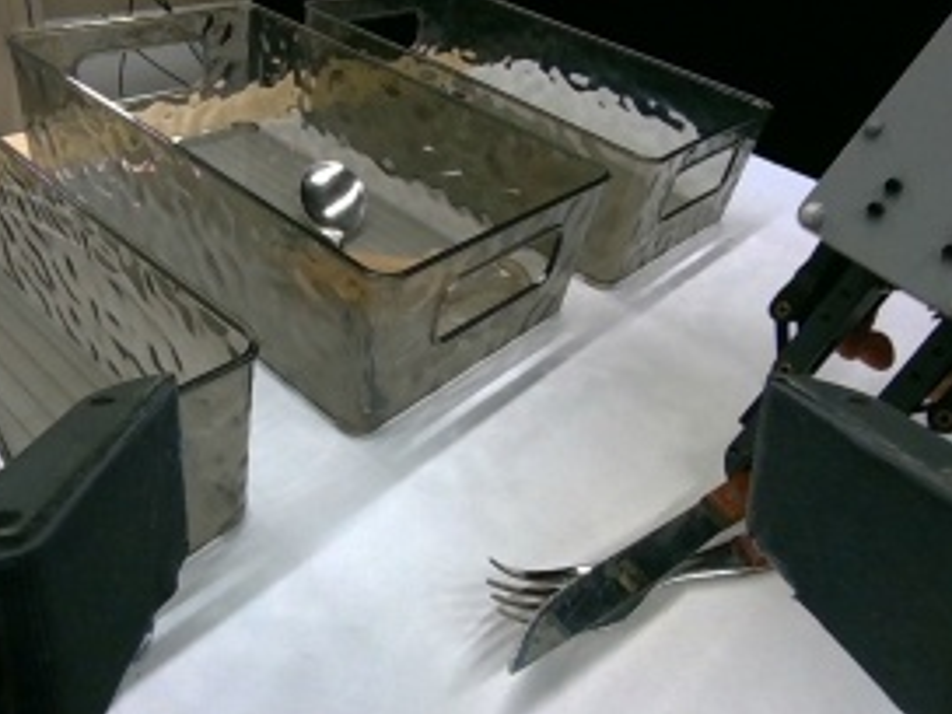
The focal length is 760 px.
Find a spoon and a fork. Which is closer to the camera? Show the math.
Spoon: pixel (334, 197), depth ≈ 39.8 cm
Fork: pixel (530, 586), depth ≈ 25.6 cm
Depths: 25.6 < 39.8
Closer: fork
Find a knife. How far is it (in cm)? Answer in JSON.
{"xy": [593, 603], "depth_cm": 23.7}
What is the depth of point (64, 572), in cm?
6.6
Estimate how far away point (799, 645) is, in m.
0.253
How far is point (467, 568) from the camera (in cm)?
25.8
